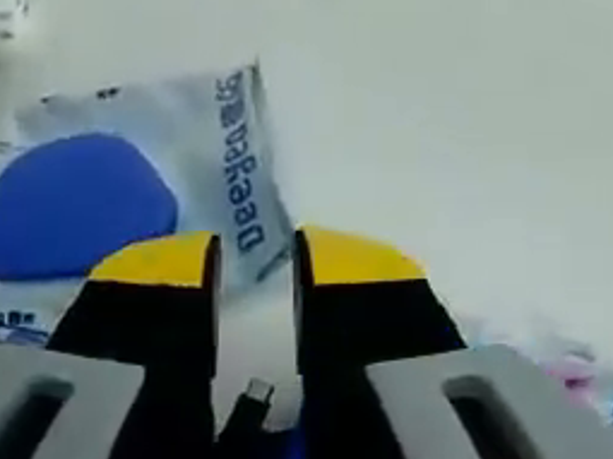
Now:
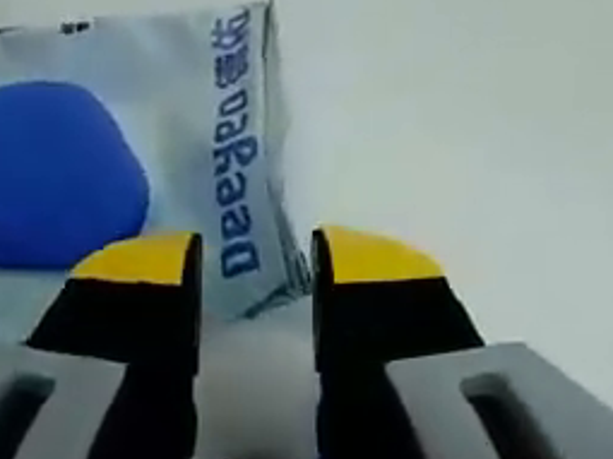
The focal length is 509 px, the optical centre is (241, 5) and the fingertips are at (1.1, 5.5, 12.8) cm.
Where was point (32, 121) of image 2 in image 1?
[83, 165]
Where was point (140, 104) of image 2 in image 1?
[165, 144]
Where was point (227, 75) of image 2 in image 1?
[229, 118]
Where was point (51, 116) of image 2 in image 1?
[98, 160]
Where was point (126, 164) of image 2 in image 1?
[159, 188]
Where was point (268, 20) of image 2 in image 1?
[255, 77]
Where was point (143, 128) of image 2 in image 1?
[169, 161]
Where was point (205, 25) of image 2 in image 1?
[208, 84]
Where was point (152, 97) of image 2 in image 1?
[173, 138]
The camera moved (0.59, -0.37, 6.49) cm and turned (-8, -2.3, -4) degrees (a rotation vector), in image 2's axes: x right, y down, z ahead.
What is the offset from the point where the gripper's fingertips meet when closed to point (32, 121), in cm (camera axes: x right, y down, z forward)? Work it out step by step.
Match in image 1: (83, 165)
Lens distortion: noticeable, but triangulation still works here
Without the rotation = (83, 165) rotated by (8, 2.3, 4) degrees = (102, 78)
Shift in x = 102 − 32 = 70 px
Pixels from centre = 102 − 241 = -139 px
Depth = (focal length × move right − pixels from centre × move ahead) ÷ shift = (509 × 0.59 − (-139) × 6.49) ÷ 70 = (300.31 − (-902.11)) ÷ 70 = 1202.42 ÷ 70 = 17.2 cm
Right of the camera ≈ -7.6 cm
Down from the camera ≈ 4.2 cm
Offset = (right, down, depth) − fingertips = (-7.6, 4.2, 17.2) − (1.1, 5.5, 12.8) = (-8.7, -1.3, 4.4) cm
Would the fingertips close on that exact spot? no
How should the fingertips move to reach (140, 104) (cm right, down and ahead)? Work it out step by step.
Match in image 1: (165, 144)
Lens distortion: small
Without the rotation = (165, 144) rotated by (8, 2.3, 4) degrees = (181, 65)
Shift in x = 181 − 140 = 41 px
Pixels from centre = 181 − 241 = -60 px
Depth = (focal length × move right − pixels from centre × move ahead) ÷ shift = (509 × 0.59 − (-60) × 6.49) ÷ 41 = (300.31 − (-389.4)) ÷ 41 = 689.71 ÷ 41 = 16.8 cm
Right of the camera = (x − centre x) × depth ÷ focal length = (140 − 241) × 16.8 ÷ 509 = -3.3 cm
Down from the camera = (y − centre y) × depth ÷ focal length = (104 − 5) × 16.8 ÷ 509 = 3.3 cm
Offset = (right, down, depth) − fingertips = (-3.3, 3.3, 16.8) − (1.1, 5.5, 12.8) = (-4.4, -2.2, 4.0) cm
Would the fingertips close on that exact spot? no
